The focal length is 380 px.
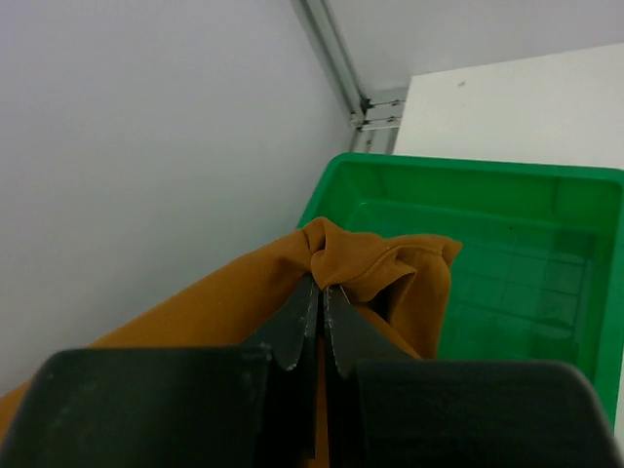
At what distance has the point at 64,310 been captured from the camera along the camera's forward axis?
22.2 centimetres

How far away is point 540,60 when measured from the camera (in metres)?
0.413

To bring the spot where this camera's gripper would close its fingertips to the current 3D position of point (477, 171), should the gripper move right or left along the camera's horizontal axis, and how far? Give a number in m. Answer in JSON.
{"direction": "right", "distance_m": 0.129}

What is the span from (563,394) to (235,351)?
1.12 inches

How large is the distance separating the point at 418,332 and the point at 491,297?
0.580 feet

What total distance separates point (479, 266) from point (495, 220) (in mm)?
47

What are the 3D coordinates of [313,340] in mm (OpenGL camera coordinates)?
(-1, -24, -87)

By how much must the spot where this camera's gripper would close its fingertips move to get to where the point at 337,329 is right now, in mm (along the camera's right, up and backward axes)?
(4, -3, 58)

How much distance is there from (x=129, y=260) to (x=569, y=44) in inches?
18.60

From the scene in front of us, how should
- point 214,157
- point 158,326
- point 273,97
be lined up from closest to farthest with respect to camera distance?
point 158,326, point 214,157, point 273,97

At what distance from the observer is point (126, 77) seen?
0.818ft

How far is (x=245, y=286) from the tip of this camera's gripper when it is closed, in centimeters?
2.9

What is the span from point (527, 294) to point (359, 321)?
25.1 cm

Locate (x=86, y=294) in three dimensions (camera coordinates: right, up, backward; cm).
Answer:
(-14.2, -3.7, -23.2)

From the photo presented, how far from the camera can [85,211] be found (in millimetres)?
230

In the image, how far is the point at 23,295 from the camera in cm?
20.3

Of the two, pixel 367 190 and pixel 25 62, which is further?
pixel 367 190

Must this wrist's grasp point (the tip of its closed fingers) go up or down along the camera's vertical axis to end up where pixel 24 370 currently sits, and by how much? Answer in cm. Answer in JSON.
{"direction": "down", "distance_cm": 5.5}

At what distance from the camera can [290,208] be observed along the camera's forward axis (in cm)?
42.2

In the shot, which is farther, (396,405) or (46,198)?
(46,198)

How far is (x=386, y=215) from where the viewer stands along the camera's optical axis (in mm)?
389

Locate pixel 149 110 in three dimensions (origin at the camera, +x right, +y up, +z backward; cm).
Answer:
(-11.8, 8.7, -26.6)

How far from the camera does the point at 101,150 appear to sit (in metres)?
0.238

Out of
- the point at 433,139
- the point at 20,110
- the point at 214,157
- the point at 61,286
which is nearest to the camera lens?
the point at 20,110

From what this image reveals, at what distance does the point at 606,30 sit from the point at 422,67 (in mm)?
184

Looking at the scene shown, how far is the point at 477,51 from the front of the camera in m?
0.432

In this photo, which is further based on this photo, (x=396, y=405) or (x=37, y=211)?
(x=37, y=211)
